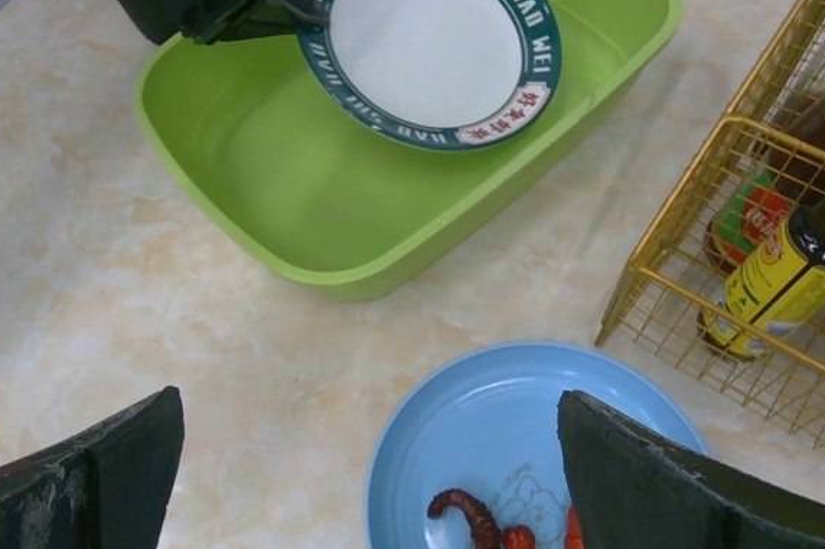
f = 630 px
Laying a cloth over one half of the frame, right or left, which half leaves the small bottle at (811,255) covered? right
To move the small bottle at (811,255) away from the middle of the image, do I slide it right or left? right
